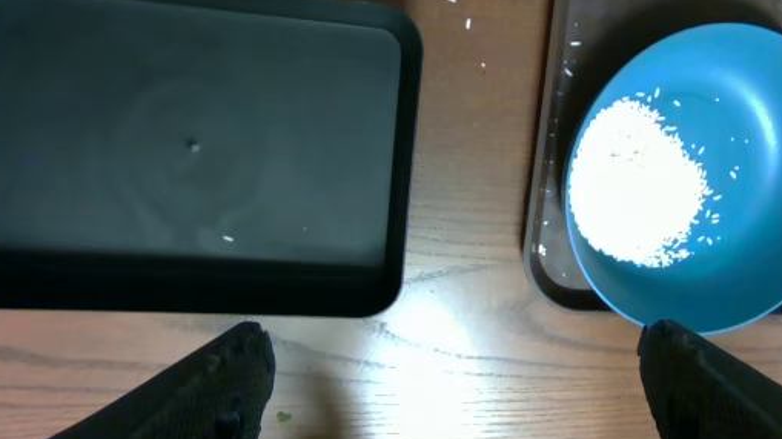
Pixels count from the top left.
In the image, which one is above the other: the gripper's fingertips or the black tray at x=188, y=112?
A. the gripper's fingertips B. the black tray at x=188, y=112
B. the black tray at x=188, y=112
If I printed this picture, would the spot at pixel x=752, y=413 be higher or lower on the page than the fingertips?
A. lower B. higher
A. lower
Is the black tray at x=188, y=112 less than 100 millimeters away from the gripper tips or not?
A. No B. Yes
A. No
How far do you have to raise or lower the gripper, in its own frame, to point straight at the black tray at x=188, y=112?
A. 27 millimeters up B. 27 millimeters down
B. 27 millimeters down
